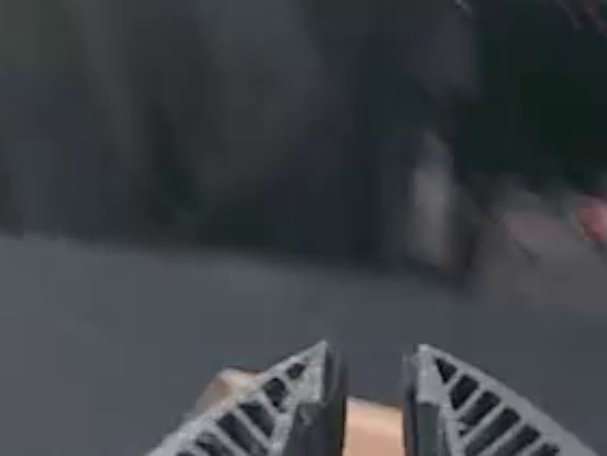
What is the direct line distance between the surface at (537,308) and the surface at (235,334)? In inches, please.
~6.0 inches

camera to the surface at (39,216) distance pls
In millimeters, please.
~766 millimeters

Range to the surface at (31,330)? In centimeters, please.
~50.8 centimeters

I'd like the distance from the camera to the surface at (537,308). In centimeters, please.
~48.9 centimeters

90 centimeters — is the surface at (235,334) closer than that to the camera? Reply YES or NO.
YES

